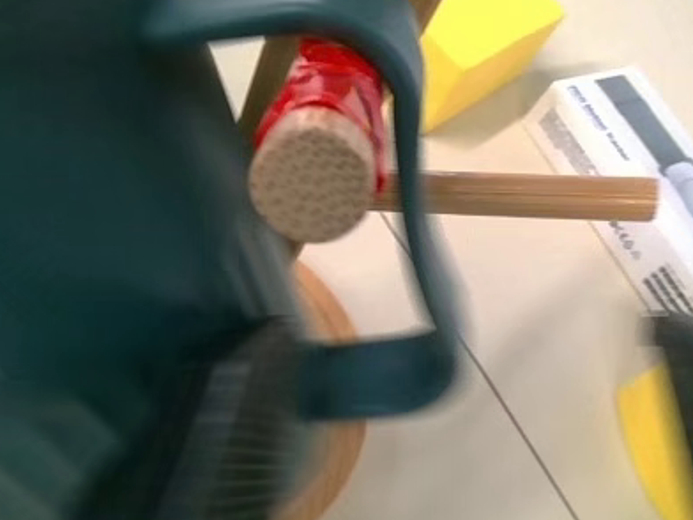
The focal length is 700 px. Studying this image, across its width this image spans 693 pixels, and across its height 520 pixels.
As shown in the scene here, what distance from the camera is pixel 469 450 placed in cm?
27.3

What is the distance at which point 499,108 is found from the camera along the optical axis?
40.8 centimetres

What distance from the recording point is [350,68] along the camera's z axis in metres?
0.071

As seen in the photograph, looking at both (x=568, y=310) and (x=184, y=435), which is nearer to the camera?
(x=184, y=435)

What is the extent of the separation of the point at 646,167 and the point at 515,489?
0.194 metres

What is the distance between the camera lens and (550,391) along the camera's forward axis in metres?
0.303

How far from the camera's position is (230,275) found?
0.090 meters

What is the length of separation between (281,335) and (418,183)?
2.9 centimetres

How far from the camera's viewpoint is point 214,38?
0.072 metres

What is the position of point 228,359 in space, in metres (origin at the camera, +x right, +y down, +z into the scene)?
(-0.013, 0.011, 0.080)

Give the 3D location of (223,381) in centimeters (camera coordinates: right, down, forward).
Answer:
(-1.3, 1.3, 7.6)

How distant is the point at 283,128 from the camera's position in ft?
0.205

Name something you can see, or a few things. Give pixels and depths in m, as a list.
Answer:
- handle (375, 52): 0.072 m
- peg (312, 181): 0.065 m

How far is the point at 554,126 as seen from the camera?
388mm

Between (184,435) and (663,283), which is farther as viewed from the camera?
(663,283)

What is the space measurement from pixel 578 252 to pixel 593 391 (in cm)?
8.0

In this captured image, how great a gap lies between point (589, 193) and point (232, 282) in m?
0.081
